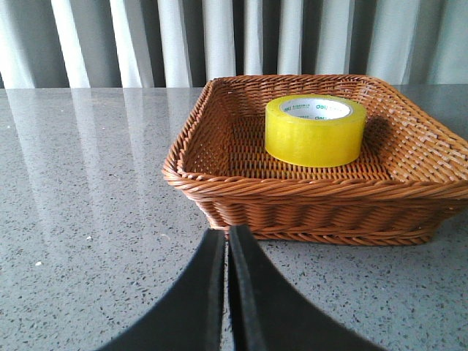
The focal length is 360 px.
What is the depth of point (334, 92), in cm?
53.1
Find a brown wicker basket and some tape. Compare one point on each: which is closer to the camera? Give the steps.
Brown wicker basket: pixel (307, 213), depth ≈ 26.7 cm
Tape: pixel (315, 130), depth ≈ 37.6 cm
Comparison: 26.7 < 37.6
Closer: brown wicker basket
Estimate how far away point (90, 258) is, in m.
0.286
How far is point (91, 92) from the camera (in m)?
0.747
